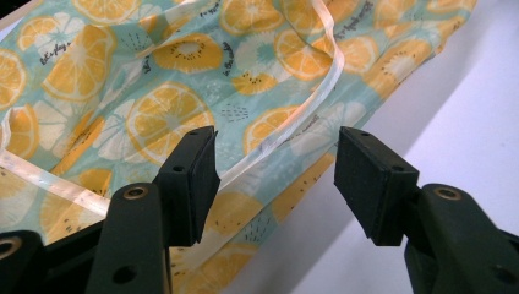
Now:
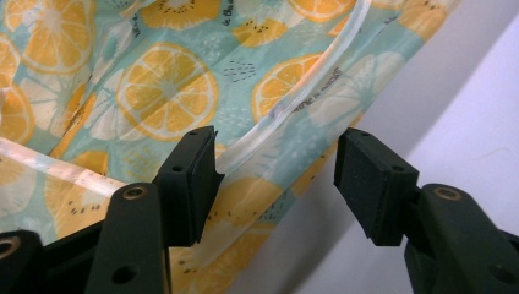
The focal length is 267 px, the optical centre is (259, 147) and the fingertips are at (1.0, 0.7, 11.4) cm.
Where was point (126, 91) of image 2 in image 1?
[135, 119]
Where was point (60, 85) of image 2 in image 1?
[72, 110]
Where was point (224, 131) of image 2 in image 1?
[218, 163]
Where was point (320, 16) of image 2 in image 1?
[304, 75]
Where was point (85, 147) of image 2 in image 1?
[91, 164]
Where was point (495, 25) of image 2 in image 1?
[438, 96]
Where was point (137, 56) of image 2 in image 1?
[148, 91]
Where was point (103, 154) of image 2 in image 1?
[107, 173]
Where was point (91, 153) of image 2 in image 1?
[96, 170]
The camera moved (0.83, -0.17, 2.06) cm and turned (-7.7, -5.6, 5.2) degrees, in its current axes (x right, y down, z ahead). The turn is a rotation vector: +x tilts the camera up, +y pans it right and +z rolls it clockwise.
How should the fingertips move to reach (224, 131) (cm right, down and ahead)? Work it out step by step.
In image 1: (218, 163)
Lens distortion: small
Without the rotation = (218, 163) rotated by (7.7, 5.6, -5.2) degrees = (244, 130)
Disparity in x = 244 − 224 = 20 px
Pixels from centre = 244 − 259 = -15 px
Depth = (focal length × move right − pixels from centre × move ahead) ÷ disparity = (267 × 0.83 − (-15) × 2.06) ÷ 20 = (221.61 − (-30.9)) ÷ 20 = 252.51 ÷ 20 = 12.6 cm
Right of the camera = (x − centre x) × depth ÷ focal length = (224 − 259) × 12.6 ÷ 267 = -1.7 cm
Down from the camera = (y − centre y) × depth ÷ focal length = (131 − 147) × 12.6 ÷ 267 = -0.8 cm
Offset = (right, down, depth) − fingertips = (-1.7, -0.8, 12.6) − (1.0, 0.7, 11.4) = (-2.7, -1.5, 1.2) cm
Between the fingers? no
